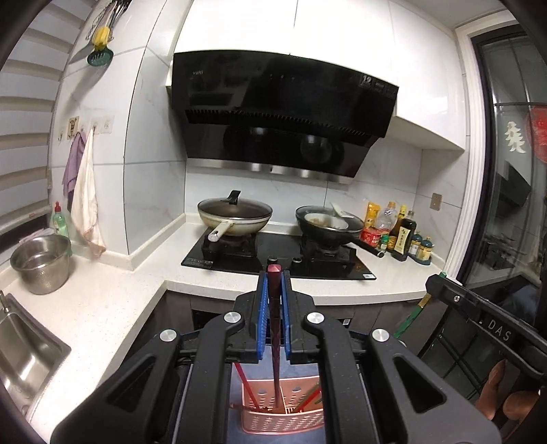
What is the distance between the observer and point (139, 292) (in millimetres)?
504

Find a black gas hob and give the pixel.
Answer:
[273, 256]

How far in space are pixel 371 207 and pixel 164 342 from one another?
1.270 m

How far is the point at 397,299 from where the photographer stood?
0.680 metres

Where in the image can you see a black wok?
[327, 225]

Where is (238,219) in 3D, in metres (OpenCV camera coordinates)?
(-0.131, -0.008, 0.769)

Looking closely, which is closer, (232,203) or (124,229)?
(124,229)

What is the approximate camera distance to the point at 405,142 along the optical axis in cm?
107.7

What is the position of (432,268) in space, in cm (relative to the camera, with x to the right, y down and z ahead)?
(87.7, 26.0, 90.0)

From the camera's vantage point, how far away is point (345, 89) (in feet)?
2.113

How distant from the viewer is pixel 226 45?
0.560m

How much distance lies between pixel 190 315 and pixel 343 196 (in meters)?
0.994

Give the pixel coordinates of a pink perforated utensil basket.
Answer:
[284, 420]

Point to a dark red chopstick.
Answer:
(274, 323)

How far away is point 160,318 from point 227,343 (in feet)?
2.258

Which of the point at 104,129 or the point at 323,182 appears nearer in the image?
the point at 104,129

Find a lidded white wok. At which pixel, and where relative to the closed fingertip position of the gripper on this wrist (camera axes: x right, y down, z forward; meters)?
(236, 215), offset (-0.144, -0.058, 0.663)

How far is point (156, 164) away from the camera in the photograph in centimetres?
72.2

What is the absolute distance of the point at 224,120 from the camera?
2.745 ft

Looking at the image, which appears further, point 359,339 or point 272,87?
point 272,87

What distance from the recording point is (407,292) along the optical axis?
2.225 ft

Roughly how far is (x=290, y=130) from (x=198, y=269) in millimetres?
706

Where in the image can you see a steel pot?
(40, 262)
